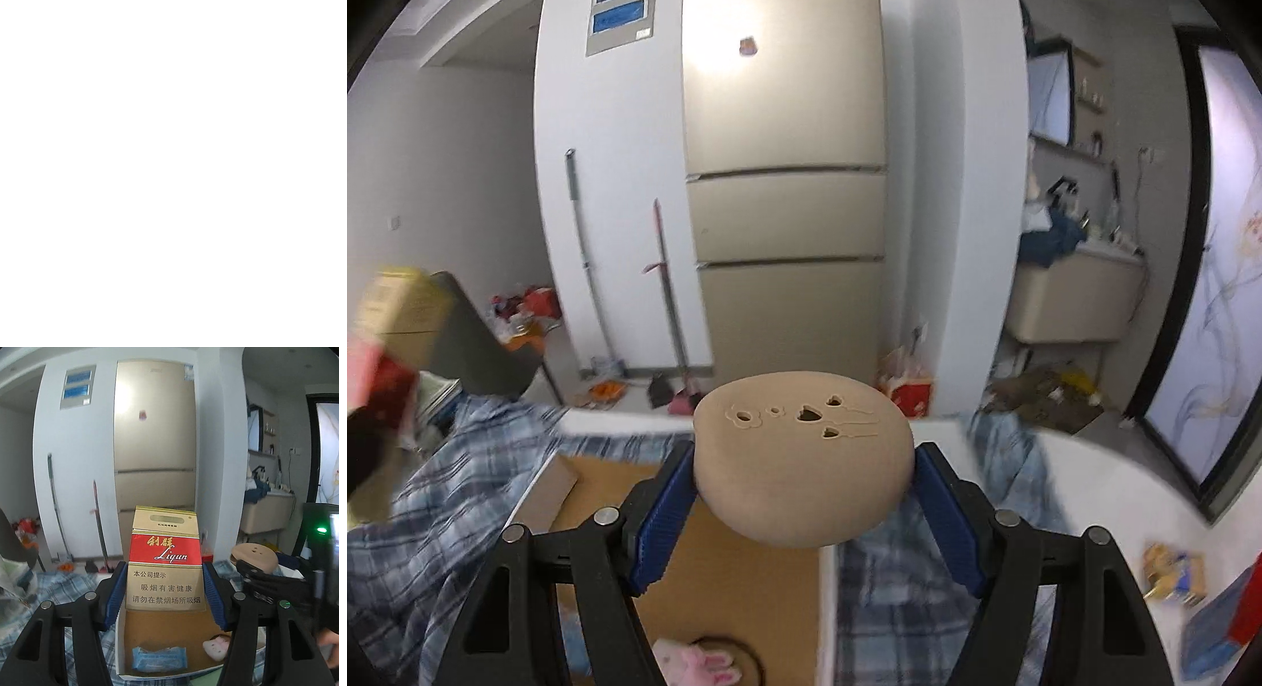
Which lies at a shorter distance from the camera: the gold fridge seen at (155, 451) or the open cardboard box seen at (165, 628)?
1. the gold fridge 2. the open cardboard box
2
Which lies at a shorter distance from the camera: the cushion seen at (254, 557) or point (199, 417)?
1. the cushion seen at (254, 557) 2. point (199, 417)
1
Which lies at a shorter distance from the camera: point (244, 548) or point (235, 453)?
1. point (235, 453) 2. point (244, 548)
2
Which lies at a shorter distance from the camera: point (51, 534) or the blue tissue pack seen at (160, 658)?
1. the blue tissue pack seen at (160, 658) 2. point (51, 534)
1
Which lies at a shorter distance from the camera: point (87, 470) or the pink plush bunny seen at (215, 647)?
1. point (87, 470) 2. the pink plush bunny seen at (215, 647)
2
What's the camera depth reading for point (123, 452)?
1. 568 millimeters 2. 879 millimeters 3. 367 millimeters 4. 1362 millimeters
2
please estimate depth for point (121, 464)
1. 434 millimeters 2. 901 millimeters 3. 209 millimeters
2
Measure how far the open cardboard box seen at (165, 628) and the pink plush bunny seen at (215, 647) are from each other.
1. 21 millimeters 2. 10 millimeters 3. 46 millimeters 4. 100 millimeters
4
